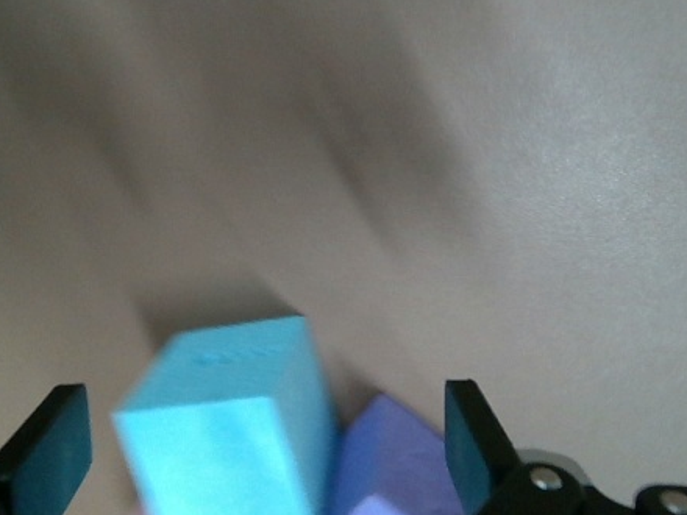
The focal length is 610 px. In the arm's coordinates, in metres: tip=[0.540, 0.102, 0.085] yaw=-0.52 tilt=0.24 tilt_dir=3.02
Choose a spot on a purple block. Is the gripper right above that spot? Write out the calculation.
Purple block: pixel (392, 492)
Spot straight below the gripper: (325, 274)
Gap right in the picture ~ 0.031 m
Gap up in the picture ~ -0.057 m
Picture right, in the arm's axes = (cos(yaw), sin(yaw)) = (cos(-0.52), sin(-0.52)) = (0.868, -0.497)
Picture up, in the arm's axes = (-sin(yaw), cos(yaw)) = (0.497, 0.868)
Move = gap right * picture right + gap up * picture up = 0.031 * (0.868, -0.497) + (-0.057) * (0.497, 0.868) = (-0.001, -0.065) m
New position = tip + move = (0.540, 0.102) + (-0.001, -0.065) = (0.539, 0.037) m
Distance to move = sqrt((-0.001)**2 + (-0.065)**2) = 0.065 m
Lined up (within 0.02 m)? 0.065 >= 0.02, so no
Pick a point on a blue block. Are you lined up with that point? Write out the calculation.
Blue block: pixel (227, 429)
Spot straight below the gripper: (325, 274)
Gap right in the picture ~ -0.024 m
Gap up in the picture ~ -0.035 m
Picture right, in the arm's axes = (cos(yaw), sin(yaw)) = (cos(-0.52), sin(-0.52)) = (0.868, -0.497)
Picture up, in the arm's axes = (-sin(yaw), cos(yaw)) = (0.497, 0.868)
Move = gap right * picture right + gap up * picture up = -0.024 * (0.868, -0.497) + (-0.035) * (0.497, 0.868) = (-0.038, -0.018) m
New position = tip + move = (0.540, 0.102) + (-0.038, -0.018) = (0.502, 0.084) m
Distance to move = sqrt((-0.038)**2 + (-0.018)**2) = 0.042 m
Lined up (within 0.02 m)? 0.042 >= 0.02, so no
